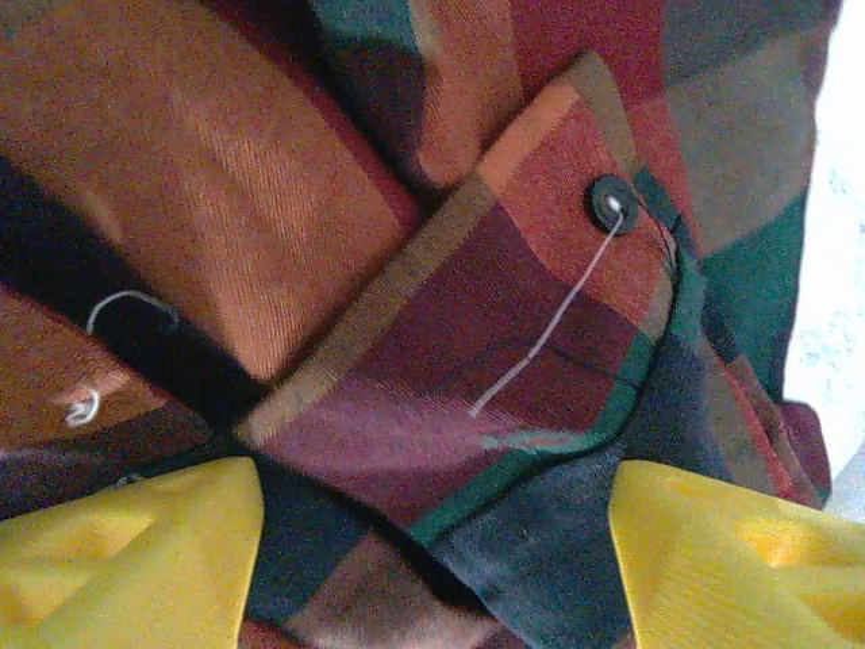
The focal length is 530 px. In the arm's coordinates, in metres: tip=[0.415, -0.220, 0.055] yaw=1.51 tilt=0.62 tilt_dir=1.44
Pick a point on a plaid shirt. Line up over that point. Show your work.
Plaid shirt: pixel (446, 311)
Where the gripper would land: (429, 480)
Gap right in the picture ≈ 0.008 m
Gap up in the picture ≈ 0.030 m
Picture right, in the arm's axes = (cos(yaw), sin(yaw)) = (cos(1.51), sin(1.51)) = (0.061, 0.998)
Picture up, in the arm's axes = (-sin(yaw), cos(yaw)) = (-0.998, 0.061)
Move = gap right × picture right + gap up × picture up = 0.008 × (0.061, 0.998) + 0.030 × (-0.998, 0.061) = (-0.029, 0.010) m
Goal = tip + move = (0.415, -0.220) + (-0.029, 0.010) = (0.386, -0.210) m
Distance to move = √((-0.029)² + 0.010²) = 0.031 m
Lined up before the move (within 0.02 m)? 0.031 ≥ 0.02, so no
